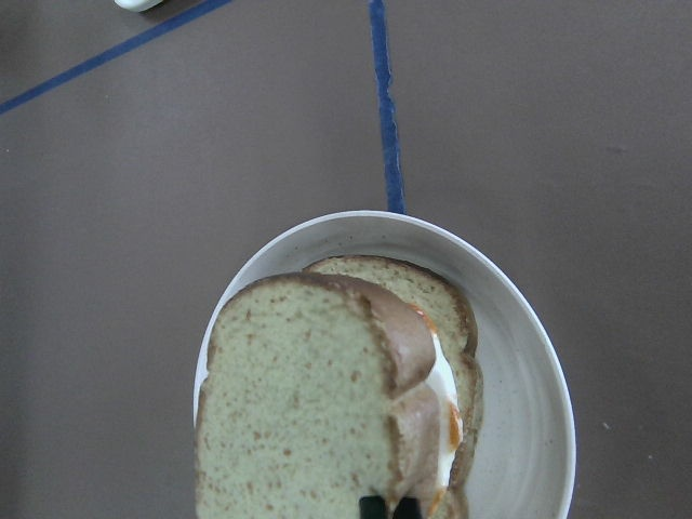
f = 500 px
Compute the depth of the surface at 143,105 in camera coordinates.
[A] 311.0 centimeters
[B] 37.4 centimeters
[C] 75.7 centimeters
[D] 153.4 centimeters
B
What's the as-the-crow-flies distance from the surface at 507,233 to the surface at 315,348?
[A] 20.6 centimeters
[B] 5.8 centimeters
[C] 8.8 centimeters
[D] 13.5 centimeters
D
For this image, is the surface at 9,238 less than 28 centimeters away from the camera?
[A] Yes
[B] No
B
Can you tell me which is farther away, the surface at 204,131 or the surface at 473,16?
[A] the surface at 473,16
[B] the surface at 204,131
B
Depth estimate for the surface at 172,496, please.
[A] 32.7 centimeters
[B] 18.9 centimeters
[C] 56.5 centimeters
A
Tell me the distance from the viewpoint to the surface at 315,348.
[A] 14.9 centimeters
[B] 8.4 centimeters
A
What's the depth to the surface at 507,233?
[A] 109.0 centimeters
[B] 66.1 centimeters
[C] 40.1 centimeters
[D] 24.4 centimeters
D
